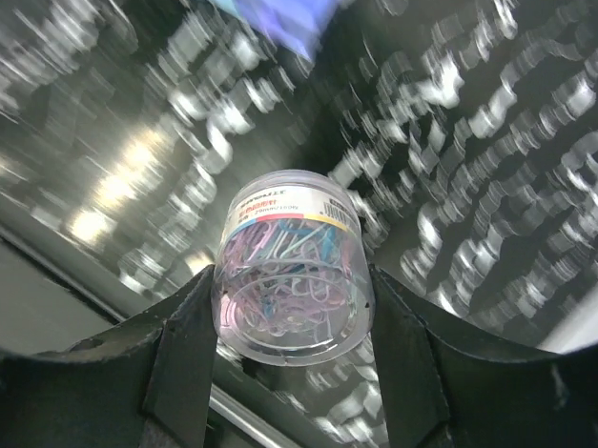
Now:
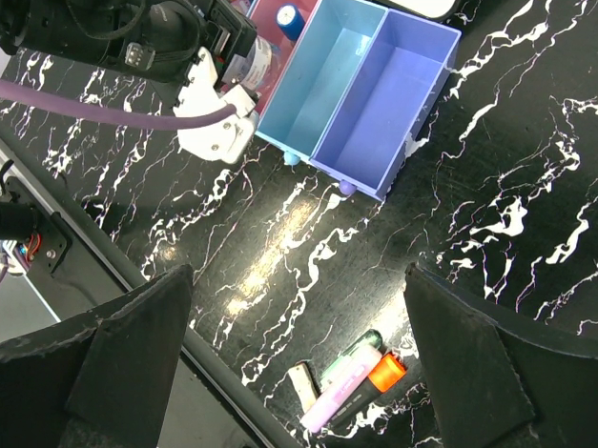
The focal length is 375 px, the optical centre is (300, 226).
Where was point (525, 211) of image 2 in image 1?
[460, 79]
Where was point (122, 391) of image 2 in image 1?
on the gripper
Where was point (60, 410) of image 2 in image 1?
on the gripper
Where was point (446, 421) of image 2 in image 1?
on the gripper
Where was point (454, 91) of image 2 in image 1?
out of view
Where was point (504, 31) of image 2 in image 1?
out of view
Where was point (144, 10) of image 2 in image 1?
out of view
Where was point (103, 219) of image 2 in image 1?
out of view
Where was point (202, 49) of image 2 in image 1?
out of view
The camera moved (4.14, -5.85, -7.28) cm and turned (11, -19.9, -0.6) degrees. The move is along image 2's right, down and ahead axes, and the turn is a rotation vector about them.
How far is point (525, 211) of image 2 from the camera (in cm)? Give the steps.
Same point in image 1: (460, 79)
Lens distortion: small
Corrected for the turn = (460, 79) rotated by (-11, 19.9, 0.6) degrees = (633, 135)
Disparity in x = 633 - 525 = 108 px
Pixels from centre = 633 - 300 = 333 px
Depth = (focal length × move right - pixels from centre × move ahead) / disparity = (375 × 4.14 - 333 × (-7.28)) / 108 = (1552.5 - (-2424.24)) / 108 = 3976.74 / 108 = 36.8 cm
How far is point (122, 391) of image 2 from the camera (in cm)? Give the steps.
Same point in image 1: it moves with the camera, so can't triangulate
Estimated depth ≈ 9.2 cm
